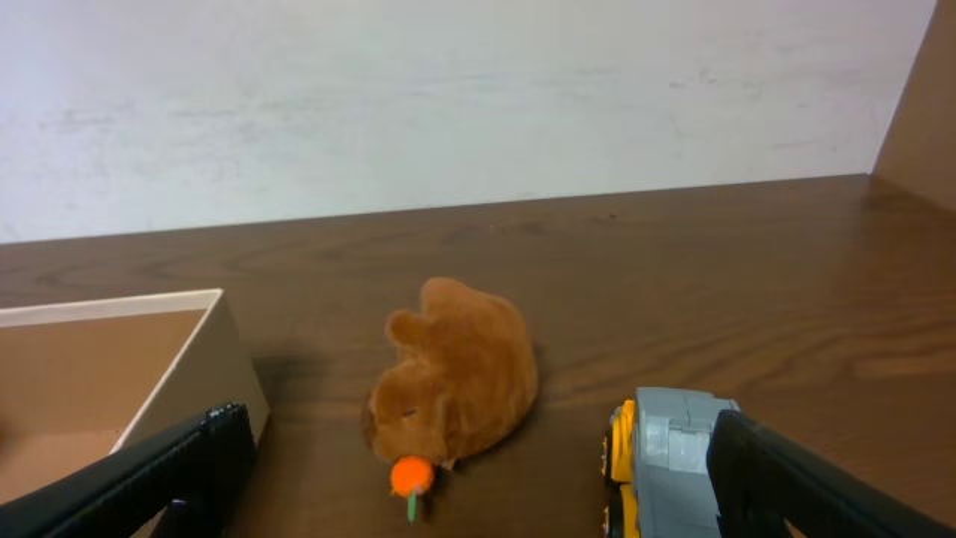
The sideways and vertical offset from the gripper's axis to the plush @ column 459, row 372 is 9 mm to the left and 89 mm down.
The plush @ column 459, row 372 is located 169 mm from the end effector's fingertips.
